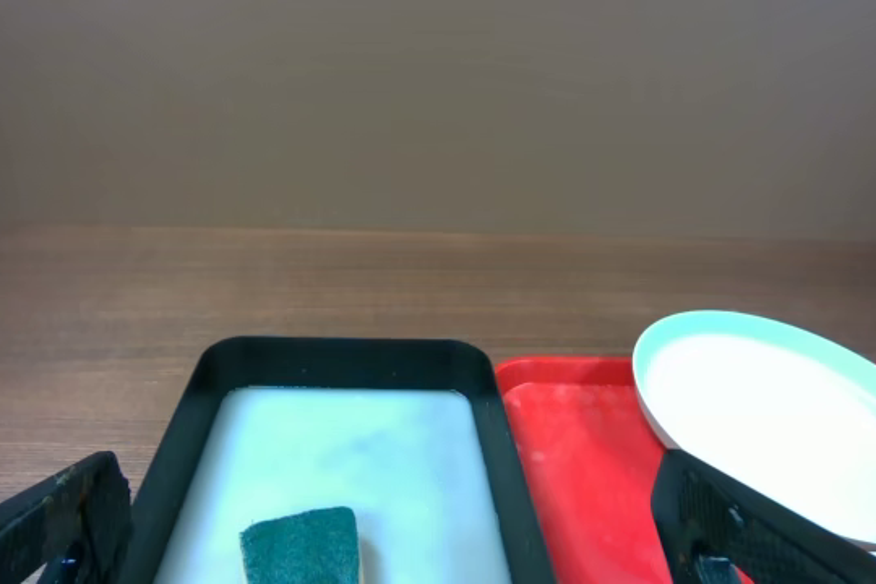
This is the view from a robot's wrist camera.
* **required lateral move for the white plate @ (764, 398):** right
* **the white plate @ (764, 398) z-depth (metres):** 0.369
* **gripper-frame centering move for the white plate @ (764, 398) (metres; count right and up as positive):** 0.263, -0.156
